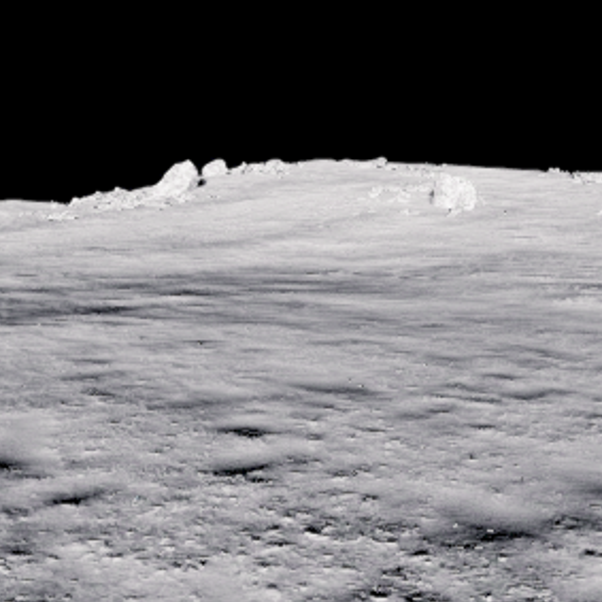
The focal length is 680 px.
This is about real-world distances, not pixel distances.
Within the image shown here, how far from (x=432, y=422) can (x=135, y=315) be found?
9013 mm

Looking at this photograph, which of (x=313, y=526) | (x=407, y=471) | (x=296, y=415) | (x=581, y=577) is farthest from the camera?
(x=296, y=415)

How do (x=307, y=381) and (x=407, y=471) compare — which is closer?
(x=407, y=471)

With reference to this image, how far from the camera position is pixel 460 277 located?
22.2 metres

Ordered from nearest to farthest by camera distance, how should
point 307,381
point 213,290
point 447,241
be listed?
point 307,381
point 213,290
point 447,241

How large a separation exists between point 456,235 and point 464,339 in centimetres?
2335

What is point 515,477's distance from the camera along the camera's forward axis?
5.98 meters

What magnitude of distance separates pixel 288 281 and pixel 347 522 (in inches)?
667

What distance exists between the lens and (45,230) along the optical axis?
45.1 meters

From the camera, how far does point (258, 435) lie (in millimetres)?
7111

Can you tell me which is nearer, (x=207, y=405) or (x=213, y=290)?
(x=207, y=405)

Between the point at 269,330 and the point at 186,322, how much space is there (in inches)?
77.7

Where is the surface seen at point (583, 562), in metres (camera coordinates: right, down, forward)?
(1.84, 1.66, 4.53)

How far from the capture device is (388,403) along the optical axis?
27.2 ft

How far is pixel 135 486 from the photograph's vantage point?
5843 mm

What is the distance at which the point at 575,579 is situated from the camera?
14.2 feet

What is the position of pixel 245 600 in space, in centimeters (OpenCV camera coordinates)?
(-29, 167, 416)

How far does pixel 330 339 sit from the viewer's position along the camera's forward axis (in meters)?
12.3

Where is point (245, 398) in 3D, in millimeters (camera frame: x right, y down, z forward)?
(-632, 1123, 8440)

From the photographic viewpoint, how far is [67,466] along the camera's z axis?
20.6 ft

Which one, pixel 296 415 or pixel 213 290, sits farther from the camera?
pixel 213 290

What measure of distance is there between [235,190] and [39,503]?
4941cm

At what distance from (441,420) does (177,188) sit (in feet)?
164
